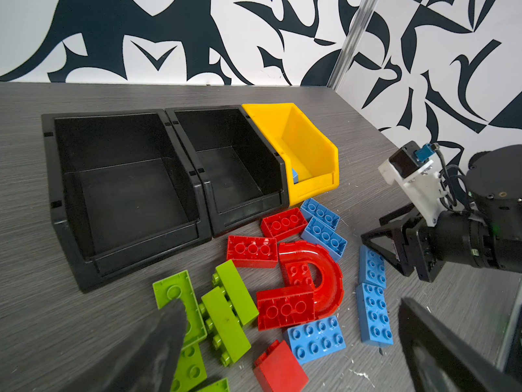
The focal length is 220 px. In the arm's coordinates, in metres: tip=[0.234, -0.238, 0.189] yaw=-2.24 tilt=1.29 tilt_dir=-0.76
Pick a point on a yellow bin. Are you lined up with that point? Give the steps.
Yellow bin: at (308, 153)
Where the gripper would land if lowered straight down: (229, 382)
Offset right in the picture ~ 0.088 m
Offset up in the picture ~ 0.323 m
Picture right, in the arm's axes = (cos(yaw), sin(yaw)) = (cos(-2.24), sin(-2.24)) = (-0.620, -0.784)
Picture up, in the arm's axes = (-sin(yaw), cos(yaw)) = (0.784, -0.620)
Move = offset right * picture right + offset up * picture up = 0.088 * (-0.620, -0.784) + 0.323 * (0.784, -0.620) = (0.199, -0.269) m
New position = tip + move = (0.234, -0.238) + (0.199, -0.269) = (0.433, -0.507) m
Length of the move = sqrt(0.199**2 + (-0.269)**2) = 0.335 m
Lined up (within 0.02 m)? 0.335 >= 0.02, so no
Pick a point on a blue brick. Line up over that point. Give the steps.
Blue brick: at (314, 339)
Where the gripper would land if lowered straight down: (229, 382)
Offset right in the picture ~ 0.085 m
Offset up in the picture ~ 0.034 m
Picture right, in the arm's axes = (cos(yaw), sin(yaw)) = (cos(-2.24), sin(-2.24)) = (-0.620, -0.784)
Picture up, in the arm's axes = (-sin(yaw), cos(yaw)) = (0.784, -0.620)
Move = offset right * picture right + offset up * picture up = 0.085 * (-0.620, -0.784) + 0.034 * (0.784, -0.620) = (-0.026, -0.088) m
New position = tip + move = (0.234, -0.238) + (-0.026, -0.088) = (0.208, -0.326) m
Length of the move = sqrt((-0.026)**2 + (-0.088)**2) = 0.092 m
Lined up before moving (within 0.02 m)? 0.092 >= 0.02, so no
